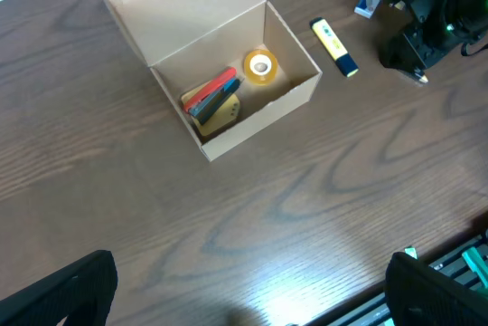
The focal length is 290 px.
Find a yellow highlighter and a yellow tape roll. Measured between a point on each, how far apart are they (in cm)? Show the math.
Yellow highlighter: pixel (347, 66), depth ≈ 48.2 cm
Yellow tape roll: pixel (260, 62), depth ≈ 48.7 cm
Difference in the image plane ≈ 14.3 cm
Depth difference = 48.7 − 48.2 = 0.5 cm
Distance = √(difference in the image plane² + depth difference²) = √(14.3² + 0.5²) = 14.3 cm
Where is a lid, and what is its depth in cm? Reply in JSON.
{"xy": [164, 23], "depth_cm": 41.5}
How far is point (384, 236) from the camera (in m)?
0.45
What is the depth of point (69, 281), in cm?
7.4
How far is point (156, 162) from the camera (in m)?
0.47
